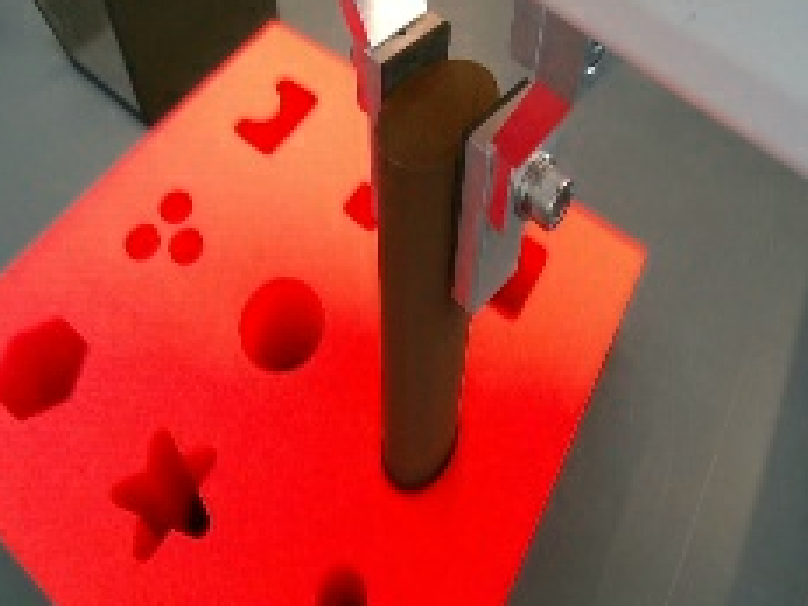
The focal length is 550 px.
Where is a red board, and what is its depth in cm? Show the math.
Pixel: (176, 390)
Edges: (15, 263), (516, 571)
Span in pixels = sqrt((516 - 15)**2 + (571 - 263)**2) = 588 px
Physical span ~ 22.7 cm
Depth = focal length * physical span / span in pixels = 550 * 22.7 / 588 = 21.2 cm
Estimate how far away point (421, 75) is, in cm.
13.1
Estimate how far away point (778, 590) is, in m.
0.24
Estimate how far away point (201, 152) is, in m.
0.26
